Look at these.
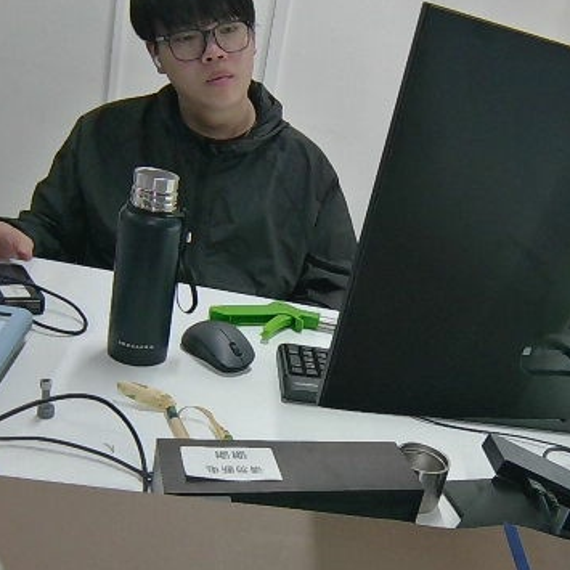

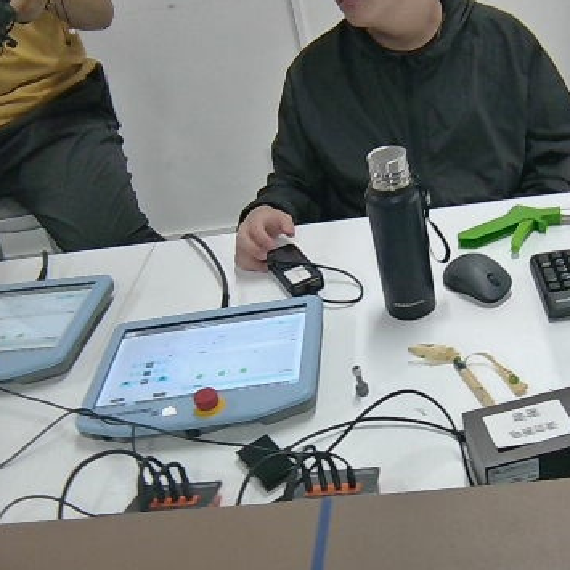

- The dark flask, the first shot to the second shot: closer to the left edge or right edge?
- right edge
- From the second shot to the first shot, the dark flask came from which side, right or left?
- right
